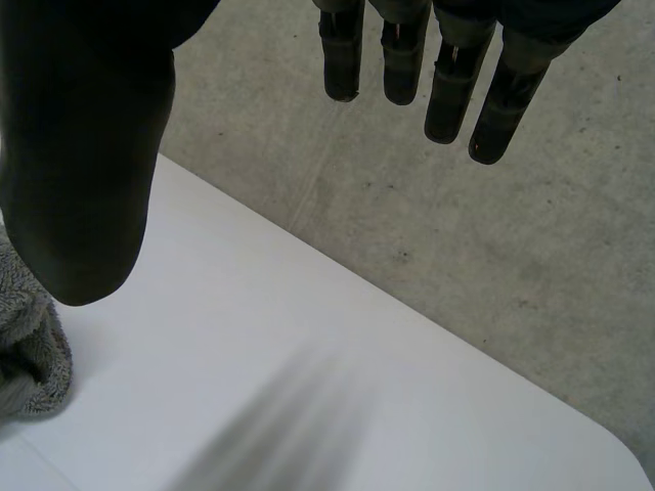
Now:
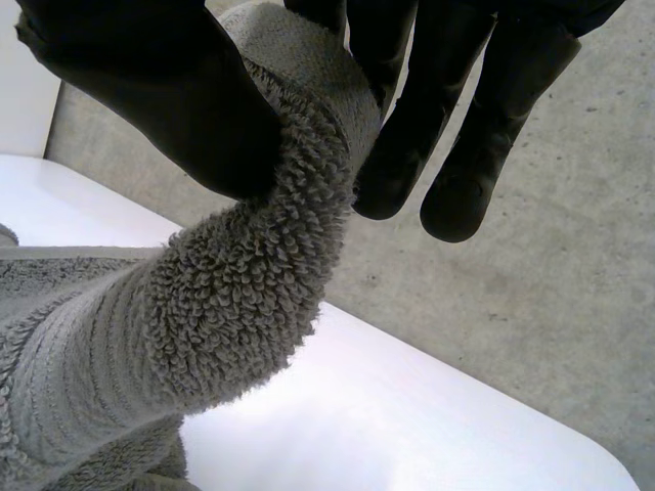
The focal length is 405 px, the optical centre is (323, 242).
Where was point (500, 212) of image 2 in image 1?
[545, 199]
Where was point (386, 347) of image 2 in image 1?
[413, 324]
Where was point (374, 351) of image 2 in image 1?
[401, 328]
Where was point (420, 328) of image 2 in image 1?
[447, 308]
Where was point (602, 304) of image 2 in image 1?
[639, 302]
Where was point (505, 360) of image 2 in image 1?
[530, 346]
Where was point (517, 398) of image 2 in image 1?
[537, 383]
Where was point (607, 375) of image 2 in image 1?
[633, 372]
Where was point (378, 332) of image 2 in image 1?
[405, 309]
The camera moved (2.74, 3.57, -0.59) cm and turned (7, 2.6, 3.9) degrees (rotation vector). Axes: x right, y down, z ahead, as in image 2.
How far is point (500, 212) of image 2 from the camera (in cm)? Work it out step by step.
Same point in image 1: (545, 199)
Lens distortion: small
Without the rotation = (545, 199) rotated by (-7, -2.6, -3.9) degrees = (518, 235)
Disparity in y = 235 − 212 = 23 px
Pixels from centre = 235 − 242 = -7 px
Depth = (focal length × move down − pixels from centre × move ahead) ÷ disparity = (405 × 3.57 − (-7) × (-0.59)) ÷ 23 = (1445.85 − 4.13) ÷ 23 = 1441.72 ÷ 23 = 62.7 cm
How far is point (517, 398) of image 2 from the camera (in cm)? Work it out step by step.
Same point in image 1: (537, 383)
Lens distortion: small
Without the rotation = (537, 383) rotated by (-7, -2.6, -3.9) degrees = (535, 422)
Disparity in y = 422 − 398 = 24 px
Pixels from centre = 422 − 242 = 180 px
Depth = (focal length × move down − pixels from centre × move ahead) ÷ disparity = (405 × 3.57 − 180 × (-0.59)) ÷ 24 = (1445.85 − (-106.2)) ÷ 24 = 1552.05 ÷ 24 = 64.7 cm
